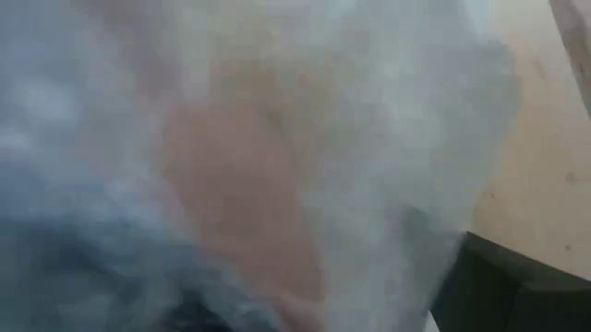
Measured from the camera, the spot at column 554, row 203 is 13cm away.
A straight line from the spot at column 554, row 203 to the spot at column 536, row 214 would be 1cm long.
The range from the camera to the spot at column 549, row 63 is 14cm.
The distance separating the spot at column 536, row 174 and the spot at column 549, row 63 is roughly 5cm.
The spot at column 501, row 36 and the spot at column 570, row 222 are 9cm apart.
